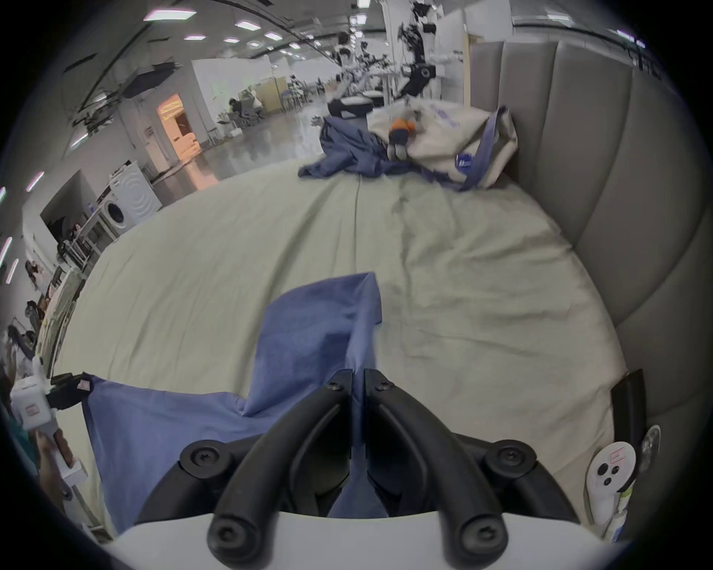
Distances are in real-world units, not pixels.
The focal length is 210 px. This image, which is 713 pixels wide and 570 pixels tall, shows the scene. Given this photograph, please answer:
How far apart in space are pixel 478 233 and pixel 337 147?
0.407m

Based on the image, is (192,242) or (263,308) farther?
(192,242)

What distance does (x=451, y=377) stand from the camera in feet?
0.567

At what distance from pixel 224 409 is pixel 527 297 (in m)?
0.362

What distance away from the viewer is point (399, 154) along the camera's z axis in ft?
1.292

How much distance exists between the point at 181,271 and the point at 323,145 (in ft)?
1.621

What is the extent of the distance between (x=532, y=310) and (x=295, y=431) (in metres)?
0.265

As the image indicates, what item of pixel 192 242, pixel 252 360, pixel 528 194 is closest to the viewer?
pixel 252 360

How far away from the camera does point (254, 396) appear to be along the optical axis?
0.161 m

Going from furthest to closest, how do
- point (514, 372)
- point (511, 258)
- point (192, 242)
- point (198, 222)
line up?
point (198, 222) → point (192, 242) → point (511, 258) → point (514, 372)

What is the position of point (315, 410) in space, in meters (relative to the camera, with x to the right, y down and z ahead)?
(-0.016, 0.048, 0.072)

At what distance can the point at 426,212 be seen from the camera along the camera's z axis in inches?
12.33

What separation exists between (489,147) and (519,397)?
419mm

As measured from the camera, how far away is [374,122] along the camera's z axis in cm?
44.1

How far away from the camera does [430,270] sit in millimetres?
246

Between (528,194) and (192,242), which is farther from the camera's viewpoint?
(192,242)

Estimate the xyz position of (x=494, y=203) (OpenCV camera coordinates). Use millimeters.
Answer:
(248, -148, 309)

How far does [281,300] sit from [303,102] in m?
6.830

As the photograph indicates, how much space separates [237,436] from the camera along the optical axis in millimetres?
140

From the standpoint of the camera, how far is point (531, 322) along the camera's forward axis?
0.604ft

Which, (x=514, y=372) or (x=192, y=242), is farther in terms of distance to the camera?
(x=192, y=242)

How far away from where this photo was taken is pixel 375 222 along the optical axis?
313 millimetres

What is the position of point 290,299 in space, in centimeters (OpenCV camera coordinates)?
(-6.8, 1.4, 21.2)
